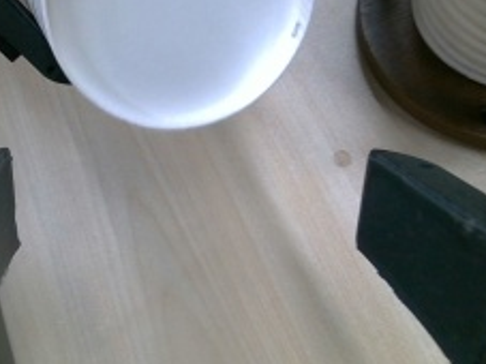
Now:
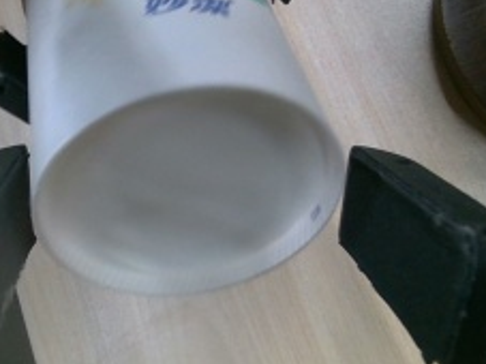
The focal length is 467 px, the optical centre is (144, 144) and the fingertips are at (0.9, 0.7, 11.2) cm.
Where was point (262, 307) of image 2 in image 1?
[234, 286]
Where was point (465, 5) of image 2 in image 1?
[378, 18]
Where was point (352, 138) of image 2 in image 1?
[302, 133]
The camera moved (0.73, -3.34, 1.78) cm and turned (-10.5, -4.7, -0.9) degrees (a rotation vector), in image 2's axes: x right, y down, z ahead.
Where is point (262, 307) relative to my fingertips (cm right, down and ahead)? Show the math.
Match in image 1: (234, 286)
Lens distortion: small
Corrected for the turn = (234, 286) rotated by (10.5, 4.7, 0.9) degrees = (269, 200)
Shift in y = 200 - 307 = -107 px
Pixels from centre = 200 - 144 = 56 px
Depth = (focal length × move down - pixels from centre × move ahead) / shift = (467 × (-3.34) - 56 × 1.78) / (-107) = (-1559.78 - 99.68) / (-107) = -1659.46 / (-107) = 15.5 cm
Right of the camera = (x - centre x) × depth / focal length = (262 - 144) × 15.5 / 467 = 3.9 cm
Down from the camera = (y - centre y) × depth / focal length = (307 - 144) × 15.5 / 467 = 5.4 cm
Offset = (right, down, depth) - fingertips = (3.9, 5.4, 15.5) - (0.9, 0.7, 11.2) = (3.0, 4.7, 4.3) cm
Between the fingers? no
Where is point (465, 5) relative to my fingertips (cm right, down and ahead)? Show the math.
Match in image 1: (378, 18)
Lens distortion: small
Corrected for the turn = (378, 18) rotated by (10.5, 4.7, 0.9) degrees = (450, -84)
Shift in y = -84 - 5 = -89 px
Pixels from centre = -84 - 144 = -228 px
Depth = (focal length × move down - pixels from centre × move ahead) / shift = (467 × (-3.34) - (-228) × 1.78) / (-89) = (-1559.78 - (-405.84)) / (-89) = -1153.94 / (-89) = 13.0 cm
Right of the camera = (x - centre x) × depth / focal length = (465 - 144) × 13.0 / 467 = 8.9 cm
Down from the camera = (y - centre y) × depth / focal length = (5 - 144) × 13.0 / 467 = -3.9 cm
Offset = (right, down, depth) - fingertips = (8.9, -3.9, 13.0) - (0.9, 0.7, 11.2) = (8.0, -4.6, 1.8) cm
Between the fingers? no
